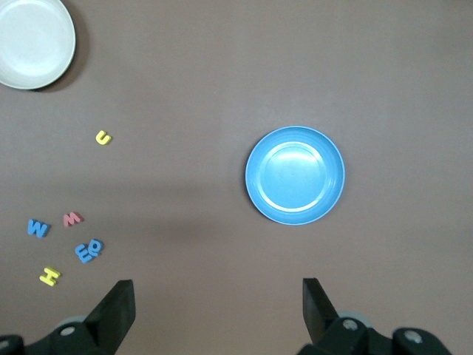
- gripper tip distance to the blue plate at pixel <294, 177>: 17.5 in.
